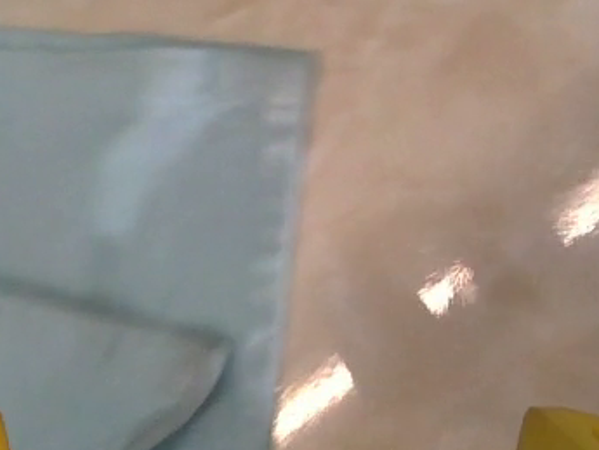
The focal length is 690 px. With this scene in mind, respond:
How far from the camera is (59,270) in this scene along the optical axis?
247 millimetres

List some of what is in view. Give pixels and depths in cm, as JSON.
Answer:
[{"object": "bare table", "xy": [537, 21], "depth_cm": 20.5}]

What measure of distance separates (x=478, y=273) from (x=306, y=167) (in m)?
0.06

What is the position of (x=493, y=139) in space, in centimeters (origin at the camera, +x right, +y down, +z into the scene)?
(5.8, -2.6, 20.7)

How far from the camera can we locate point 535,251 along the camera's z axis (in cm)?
20.3

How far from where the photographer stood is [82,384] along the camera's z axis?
24.2 cm

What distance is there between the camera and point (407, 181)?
21.4 centimetres

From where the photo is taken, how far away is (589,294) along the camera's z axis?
0.653 ft

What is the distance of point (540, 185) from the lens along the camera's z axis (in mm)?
203

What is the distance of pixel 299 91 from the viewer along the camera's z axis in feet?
0.73

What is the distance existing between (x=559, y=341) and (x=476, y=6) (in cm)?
10.3

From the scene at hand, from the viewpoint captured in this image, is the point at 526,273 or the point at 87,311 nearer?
the point at 526,273

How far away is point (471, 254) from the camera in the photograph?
0.21 metres

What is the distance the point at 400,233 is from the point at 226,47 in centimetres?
8.7

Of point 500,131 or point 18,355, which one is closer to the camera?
point 500,131

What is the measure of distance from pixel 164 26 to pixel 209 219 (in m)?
0.07

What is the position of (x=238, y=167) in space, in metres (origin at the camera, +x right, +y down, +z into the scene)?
(-0.021, -0.019, 0.229)
